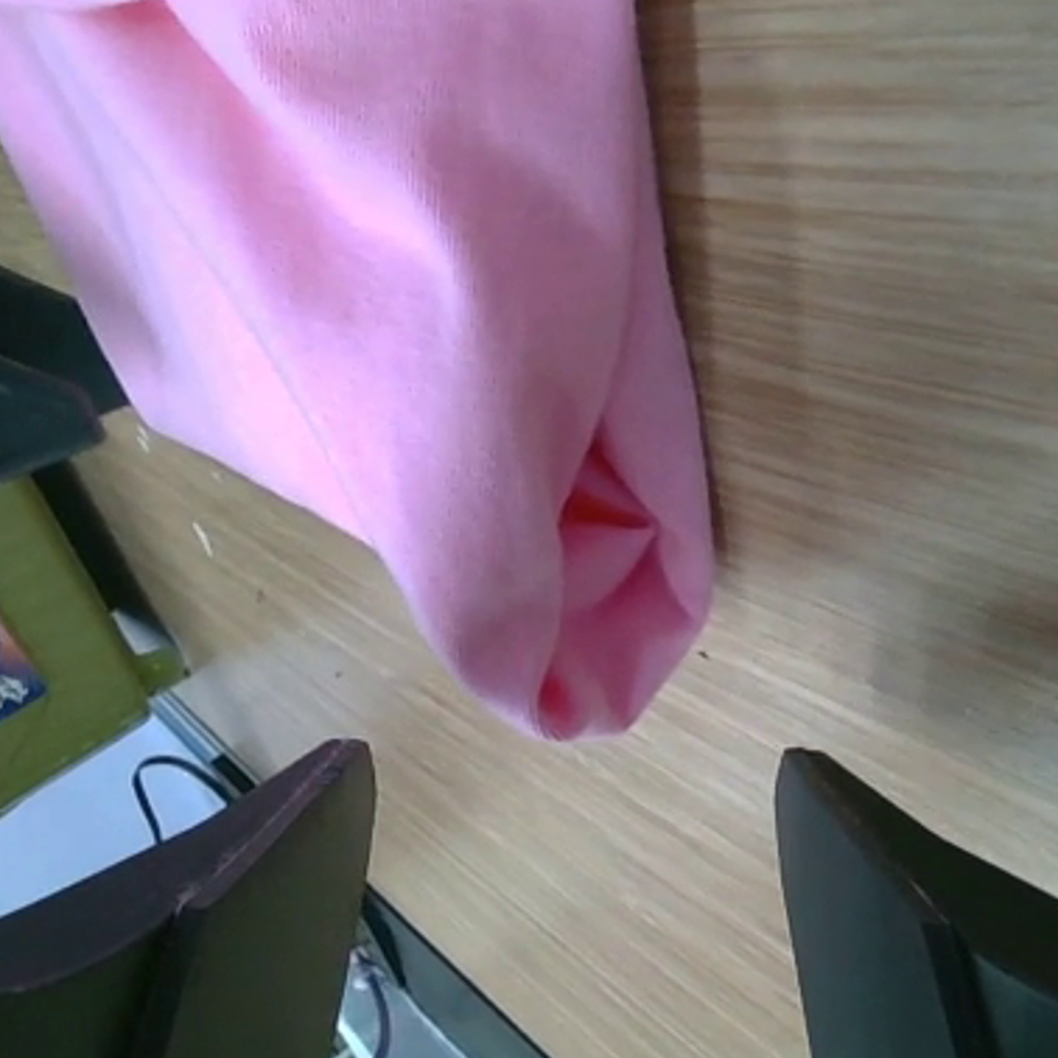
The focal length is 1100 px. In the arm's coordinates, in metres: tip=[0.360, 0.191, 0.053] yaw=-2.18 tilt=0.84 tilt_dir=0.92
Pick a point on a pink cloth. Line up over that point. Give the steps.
Pink cloth: pixel (345, 197)
Where the gripper would land: (640, 709)
Gap right in the picture ≈ -0.046 m
Gap up in the picture ≈ 0.061 m
Picture right, in the arm's axes = (cos(yaw), sin(yaw)) = (cos(-2.18), sin(-2.18)) = (-0.572, -0.820)
Picture up, in the arm's axes = (-sin(yaw), cos(yaw)) = (0.820, -0.572)
Move = gap right × picture right + gap up × picture up = -0.046 × (-0.572, -0.820) + 0.061 × (0.820, -0.572) = (0.076, 0.003) m
Target = tip + move = (0.360, 0.191) + (0.076, 0.003) = (0.436, 0.194) m
Length of the move = √(0.076² + 0.003²) = 0.076 m
Lined up before moving (within 0.02 m)? 0.076 ≥ 0.02, so no
